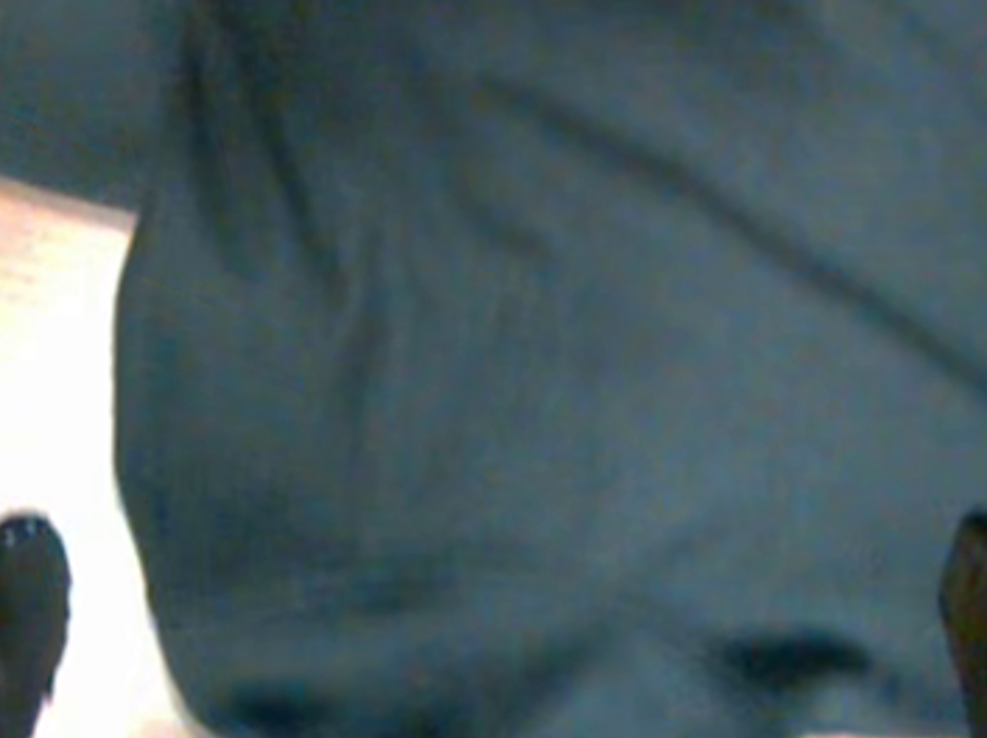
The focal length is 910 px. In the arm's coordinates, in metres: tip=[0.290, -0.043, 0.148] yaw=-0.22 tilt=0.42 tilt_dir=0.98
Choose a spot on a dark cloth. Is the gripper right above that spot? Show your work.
Dark cloth: pixel (717, 102)
Going straight down, the gripper lands at: (394, 321)
Error right in the picture ≈ 0.091 m
Error up in the picture ≈ 0.062 m
Picture right, in the arm's axes = (cos(yaw), sin(yaw)) = (cos(-0.22), sin(-0.22)) = (0.976, -0.218)
Picture up, in the arm's axes = (-sin(yaw), cos(yaw)) = (0.218, 0.976)
Move = error right × picture right + error up × picture up = 0.091 × (0.976, -0.218) + 0.062 × (0.218, 0.976) = (0.102, 0.041) m
Goal = tip + move = (0.290, -0.043) + (0.102, 0.041) = (0.392, -0.002) m
Length of the move = √(0.102² + 0.041²) = 0.110 m
Lined up (within 0.02 m)? 0.110 ≥ 0.02, so no
